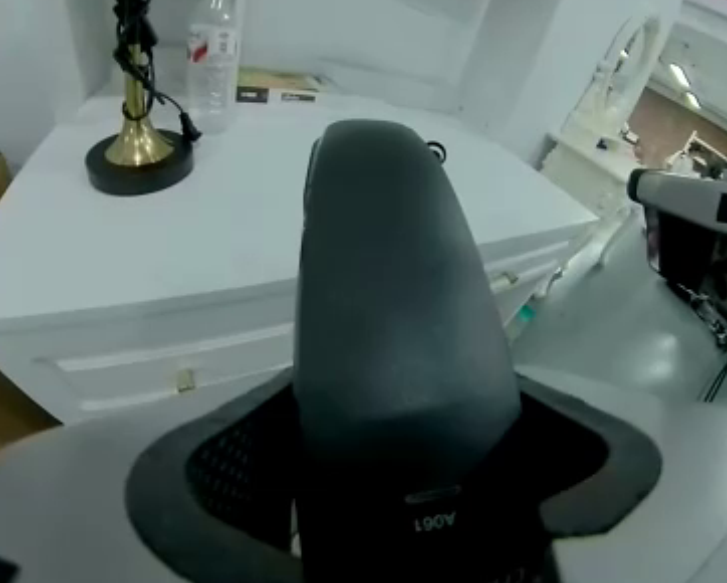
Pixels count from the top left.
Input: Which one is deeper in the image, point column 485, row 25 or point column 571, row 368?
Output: Point column 571, row 368.
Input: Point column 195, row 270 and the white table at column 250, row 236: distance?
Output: About 0.063 m.
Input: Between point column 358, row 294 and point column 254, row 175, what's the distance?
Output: roughly 0.326 m
